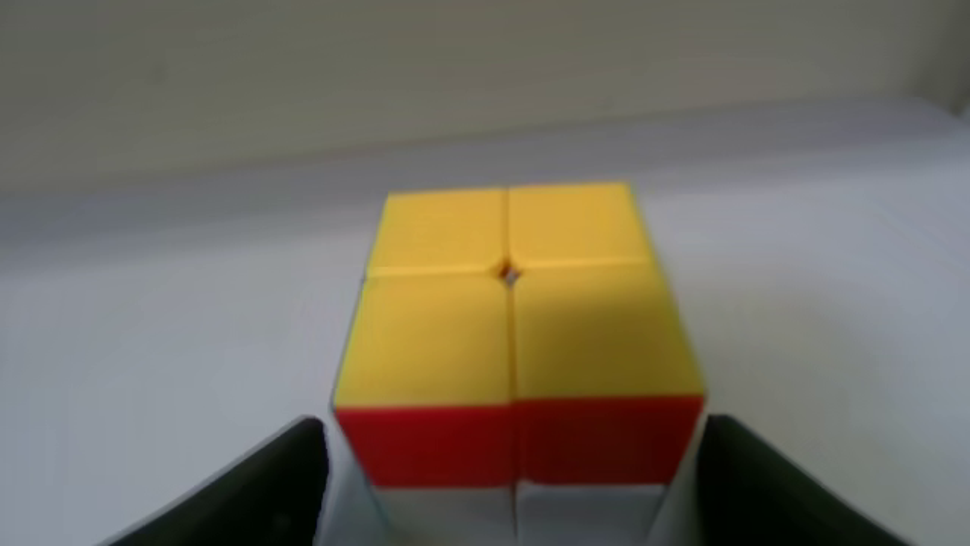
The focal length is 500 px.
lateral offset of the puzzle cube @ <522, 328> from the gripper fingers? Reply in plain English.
Maybe 7 millimetres right.

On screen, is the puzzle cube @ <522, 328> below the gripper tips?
No.

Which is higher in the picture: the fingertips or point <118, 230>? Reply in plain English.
Point <118, 230> is higher in the picture.

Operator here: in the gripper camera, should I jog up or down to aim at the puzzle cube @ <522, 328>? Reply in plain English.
It's up.

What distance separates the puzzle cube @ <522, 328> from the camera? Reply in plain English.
88 millimetres.

